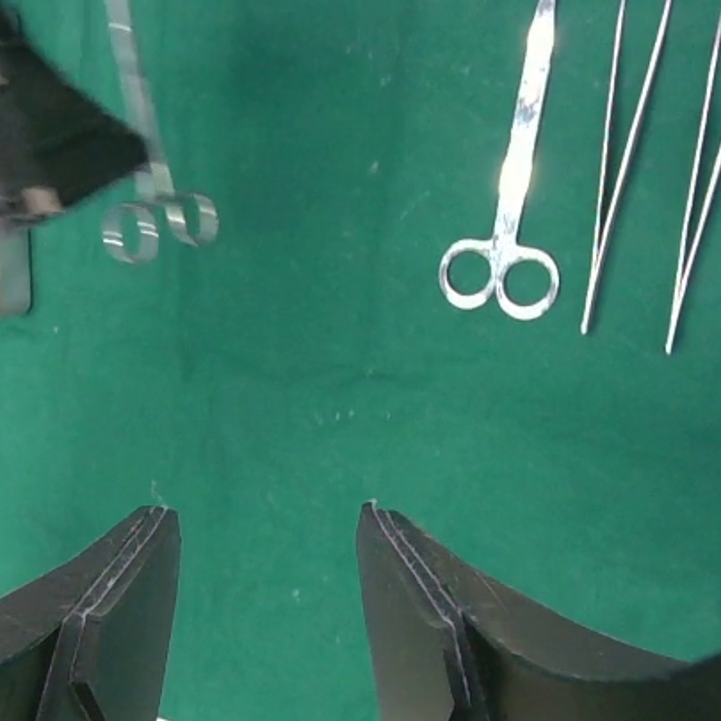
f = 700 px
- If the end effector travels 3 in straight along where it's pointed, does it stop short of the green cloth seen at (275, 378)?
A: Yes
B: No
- A
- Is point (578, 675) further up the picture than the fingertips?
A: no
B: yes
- A
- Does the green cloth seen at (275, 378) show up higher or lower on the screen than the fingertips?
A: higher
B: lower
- A
